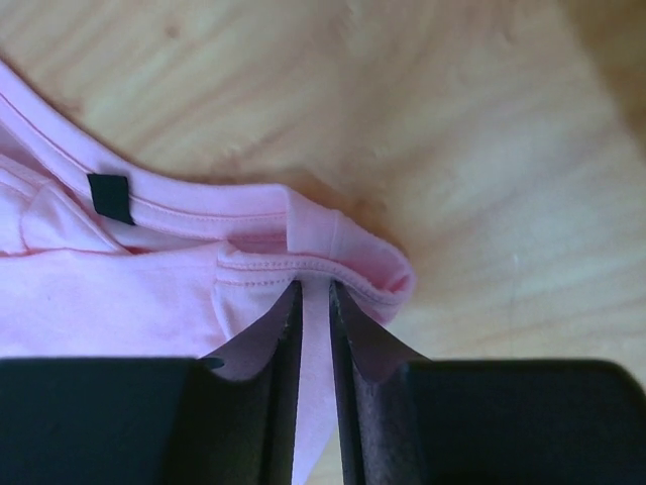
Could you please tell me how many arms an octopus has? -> An octopus has eight arms.
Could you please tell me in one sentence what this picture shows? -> A close-up from above shows a gripper's two dark fingers at the edge of a folded pink garment lying on a light wood-grain surface.
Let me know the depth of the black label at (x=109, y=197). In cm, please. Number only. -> 15.6
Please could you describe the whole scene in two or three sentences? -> A soft pink garment with stitched seams lies on the left side of a pale surface with a wood-grain look. A small black tag is visible on its edge, and two dark gripper fingers reach in from the bottom towards a fold in the fabric. The upper right of the view is mostly bare surface, with a darker patch in the corner.
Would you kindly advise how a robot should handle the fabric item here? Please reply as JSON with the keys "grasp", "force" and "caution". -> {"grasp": "pinch the folded edge between the two fingertips", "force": "gentle but firm enough that the fabric does not slip", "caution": "lift slowly and avoid pulling hard on the seams"}
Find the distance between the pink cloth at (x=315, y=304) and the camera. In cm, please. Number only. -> 15.3
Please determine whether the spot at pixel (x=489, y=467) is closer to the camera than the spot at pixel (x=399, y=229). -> Yes.
